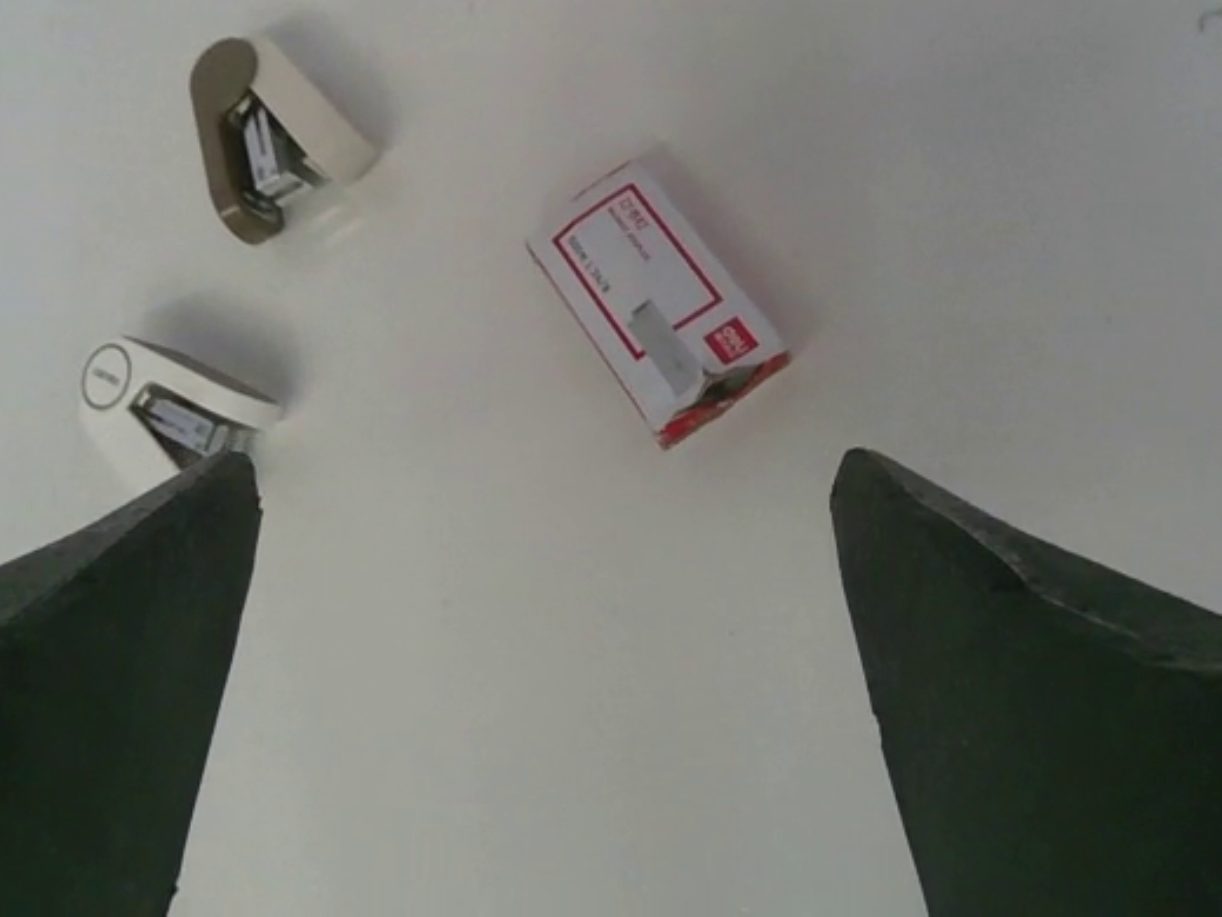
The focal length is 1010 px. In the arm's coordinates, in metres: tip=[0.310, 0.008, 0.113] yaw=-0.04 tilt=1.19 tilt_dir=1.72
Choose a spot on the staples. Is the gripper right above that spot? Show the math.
Staples: at (652, 335)
Going straight down, the gripper lands at: (737, 529)
Offset right in the image ≈ -0.015 m
Offset up in the image ≈ 0.047 m
Image right, in the arm's axes = (cos(yaw), sin(yaw)) = (cos(-0.04), sin(-0.04)) = (0.999, -0.040)
Image up, in the arm's axes = (-sin(yaw), cos(yaw)) = (0.040, 0.999)
Move = offset right × image right + offset up × image up = -0.015 × (0.999, -0.040) + 0.047 × (0.040, 0.999) = (-0.013, 0.048) m
Goal = tip + move = (0.310, 0.008) + (-0.013, 0.048) = (0.297, 0.056) m
Distance to move = √((-0.013)² + 0.048²) = 0.050 m
Lined up (within 0.02 m)? 0.050 ≥ 0.02, so no
